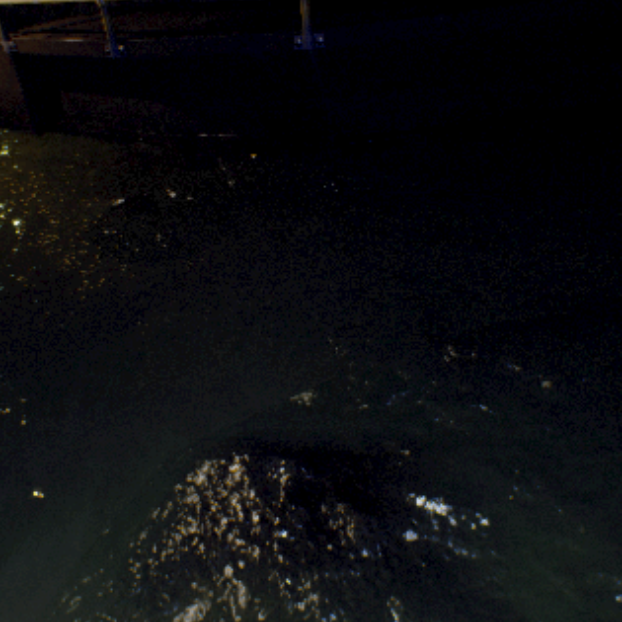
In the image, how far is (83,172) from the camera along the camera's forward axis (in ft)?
15.0

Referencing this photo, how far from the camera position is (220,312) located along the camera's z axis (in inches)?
115

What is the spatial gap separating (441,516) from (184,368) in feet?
4.18

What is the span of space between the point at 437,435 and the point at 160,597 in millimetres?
918

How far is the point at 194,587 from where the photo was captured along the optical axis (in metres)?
1.61

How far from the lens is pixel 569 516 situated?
1.78 metres

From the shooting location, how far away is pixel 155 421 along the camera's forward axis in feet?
7.83

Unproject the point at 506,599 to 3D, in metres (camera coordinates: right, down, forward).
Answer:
(0.45, 0.66, 1.58)

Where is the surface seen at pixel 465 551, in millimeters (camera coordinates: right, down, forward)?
(378, 585, 1662)

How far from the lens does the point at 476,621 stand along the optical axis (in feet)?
5.03

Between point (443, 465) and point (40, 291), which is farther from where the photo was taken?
point (40, 291)

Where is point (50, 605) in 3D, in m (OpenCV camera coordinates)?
(-0.71, 0.78, 1.79)

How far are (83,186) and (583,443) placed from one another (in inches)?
146

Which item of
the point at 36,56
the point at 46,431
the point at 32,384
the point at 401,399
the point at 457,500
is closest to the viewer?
the point at 457,500

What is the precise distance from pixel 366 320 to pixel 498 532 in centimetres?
102

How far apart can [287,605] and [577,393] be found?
1172 mm

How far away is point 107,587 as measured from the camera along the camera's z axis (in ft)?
5.59

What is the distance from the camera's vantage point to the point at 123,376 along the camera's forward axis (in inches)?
103

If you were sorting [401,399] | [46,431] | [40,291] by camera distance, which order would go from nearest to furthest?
1. [401,399]
2. [46,431]
3. [40,291]

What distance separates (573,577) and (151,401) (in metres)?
1.53

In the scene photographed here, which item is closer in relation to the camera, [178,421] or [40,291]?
[178,421]

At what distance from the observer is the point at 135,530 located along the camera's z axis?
6.04ft
